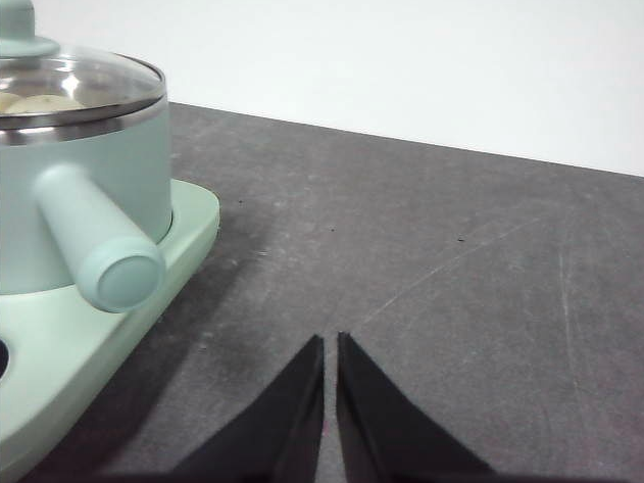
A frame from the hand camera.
Q: How far back from the lens is the buns located at (35, 101)?
(A) 3.0 centimeters (B) 6.2 centimeters (C) 12.8 centimeters (D) 26.3 centimeters
A: D
Q: Say which is nearer to the lens: the surface at (419, 457) or the surface at (148, 253).
(A) the surface at (419, 457) (B) the surface at (148, 253)
A: A
Q: In this picture, how far from the camera is the surface at (63, 204)?
(A) 9.2 centimeters (B) 20.0 centimeters
A: B
Q: What's the distance from my viewpoint to the surface at (434, 361)?
(A) 30.9 centimeters (B) 15.6 centimeters (C) 120.7 centimeters (D) 61.0 centimeters
A: A
